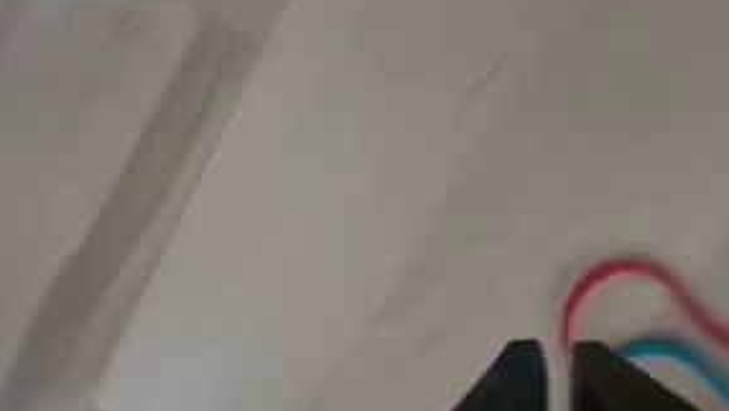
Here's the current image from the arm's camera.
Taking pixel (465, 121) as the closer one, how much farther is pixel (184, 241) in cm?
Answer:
About 2.5 cm
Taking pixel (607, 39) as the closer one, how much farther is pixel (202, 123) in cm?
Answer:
About 2.5 cm
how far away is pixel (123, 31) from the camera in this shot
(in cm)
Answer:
About 16.4 cm
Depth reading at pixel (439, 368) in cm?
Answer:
About 17.8 cm
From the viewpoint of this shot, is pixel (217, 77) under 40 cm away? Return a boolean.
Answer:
True
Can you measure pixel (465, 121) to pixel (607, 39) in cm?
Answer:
About 3.0 cm
